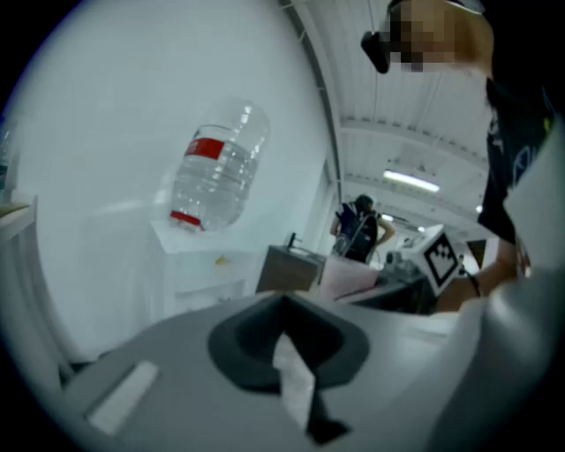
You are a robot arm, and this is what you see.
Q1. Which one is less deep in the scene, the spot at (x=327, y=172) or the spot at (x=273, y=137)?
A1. spot at (x=273, y=137)

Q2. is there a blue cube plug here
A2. No.

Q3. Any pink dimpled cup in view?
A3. No.

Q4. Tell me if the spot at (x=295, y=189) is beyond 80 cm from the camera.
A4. Yes.

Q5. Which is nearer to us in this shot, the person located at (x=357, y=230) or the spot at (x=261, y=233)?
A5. person located at (x=357, y=230)

